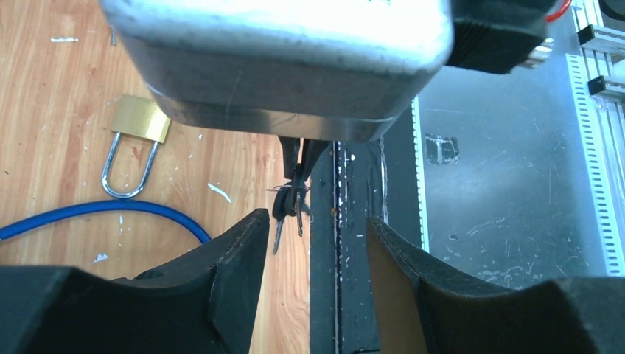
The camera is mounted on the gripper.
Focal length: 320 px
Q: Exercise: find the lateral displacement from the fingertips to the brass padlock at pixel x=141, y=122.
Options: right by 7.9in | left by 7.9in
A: left by 7.9in
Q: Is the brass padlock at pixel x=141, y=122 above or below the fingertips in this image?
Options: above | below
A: above
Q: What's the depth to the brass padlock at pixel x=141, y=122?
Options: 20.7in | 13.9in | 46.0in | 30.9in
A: 13.9in
